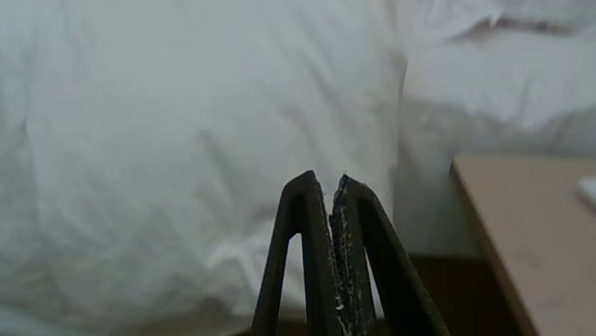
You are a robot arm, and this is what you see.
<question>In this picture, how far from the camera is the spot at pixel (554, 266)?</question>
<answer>0.446 m from the camera.</answer>
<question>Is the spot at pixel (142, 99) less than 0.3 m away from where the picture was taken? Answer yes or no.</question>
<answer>No.</answer>
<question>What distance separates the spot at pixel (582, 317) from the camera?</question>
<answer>Maybe 0.402 m.</answer>
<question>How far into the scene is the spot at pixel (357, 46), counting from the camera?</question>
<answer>Approximately 0.536 m.</answer>
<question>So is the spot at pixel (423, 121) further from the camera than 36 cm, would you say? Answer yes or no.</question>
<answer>Yes.</answer>
